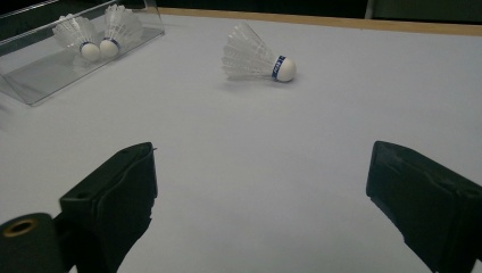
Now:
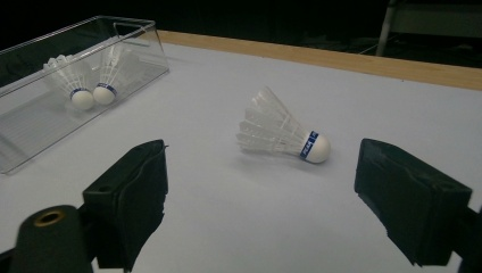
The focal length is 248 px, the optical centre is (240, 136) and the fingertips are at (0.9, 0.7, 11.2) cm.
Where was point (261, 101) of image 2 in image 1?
[240, 30]
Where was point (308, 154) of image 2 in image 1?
[278, 72]
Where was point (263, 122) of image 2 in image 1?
[241, 46]
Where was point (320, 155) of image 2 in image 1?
[287, 72]
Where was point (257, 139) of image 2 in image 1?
[238, 61]
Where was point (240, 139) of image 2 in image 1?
[224, 62]
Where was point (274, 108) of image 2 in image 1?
[250, 36]
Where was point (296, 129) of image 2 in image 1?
[268, 53]
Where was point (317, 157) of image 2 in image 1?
[285, 73]
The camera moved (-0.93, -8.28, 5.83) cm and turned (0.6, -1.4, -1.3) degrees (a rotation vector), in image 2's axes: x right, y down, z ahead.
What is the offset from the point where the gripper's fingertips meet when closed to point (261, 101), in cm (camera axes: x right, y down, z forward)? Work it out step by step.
Match in image 1: (240, 30)
Lens distortion: small
Without the rotation = (240, 30) rotated by (-0.6, 1.4, 1.3) degrees = (248, 33)
Parallax in y = 33 - 101 = -68 px
Pixels from centre = 33 - 136 = -103 px
Depth = (focal length * move down - pixels from centre * move ahead) / parallax = (248 * (-8.28) - (-103) * 5.83) / (-68) = (-2053.44 - (-600.49)) / (-68) = -1452.95 / (-68) = 21.4 cm
Right of the camera = (x - centre x) * depth / focal length = (261 - 240) * 21.4 / 248 = 1.8 cm
Down from the camera = (y - centre y) * depth / focal length = (101 - 136) * 21.4 / 248 = -3.0 cm
Offset = (right, down, depth) - fingertips = (1.8, -3.0, 21.4) - (0.9, 0.7, 11.2) = (0.9, -3.7, 10.2) cm
Would closing now pinch that exact spot? no
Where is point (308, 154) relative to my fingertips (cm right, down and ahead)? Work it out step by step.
Match in image 1: (278, 72)
Lens distortion: small
Without the rotation = (278, 72) rotated by (-0.6, 1.4, 1.3) degrees = (286, 75)
Parallax in y = 75 - 154 = -79 px
Pixels from centre = 75 - 136 = -61 px
Depth = (focal length * move down - pixels from centre * move ahead) / parallax = (248 * (-8.28) - (-61) * 5.83) / (-79) = (-2053.44 - (-355.63)) / (-79) = -1697.81 / (-79) = 21.5 cm
Right of the camera = (x - centre x) * depth / focal length = (308 - 240) * 21.5 / 248 = 5.9 cm
Down from the camera = (y - centre y) * depth / focal length = (154 - 136) * 21.5 / 248 = 1.6 cm
Offset = (right, down, depth) - fingertips = (5.9, 1.6, 21.5) - (0.9, 0.7, 11.2) = (5.0, 0.9, 10.3) cm
Would closing now pinch that exact spot? no
